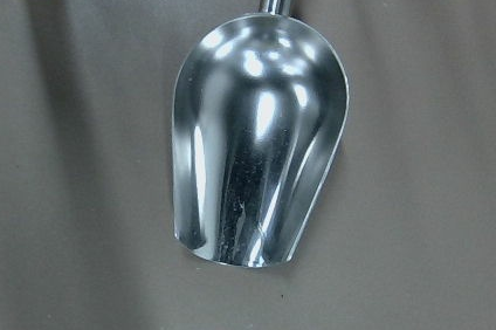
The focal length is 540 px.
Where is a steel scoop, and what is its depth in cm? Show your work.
Position in the image: (262, 93)
Opposite edges: (177, 84), (347, 92)
Size in the image = sqrt((347 - 177)^2 + (92 - 84)^2) = 170 px
Actual size ≈ 9.4 cm
Depth = focal length * actual size / size in the image = 540 * 9.4 / 170 = 29.9 cm
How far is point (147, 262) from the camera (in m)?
0.34
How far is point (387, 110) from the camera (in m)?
0.34
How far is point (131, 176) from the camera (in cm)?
34.3
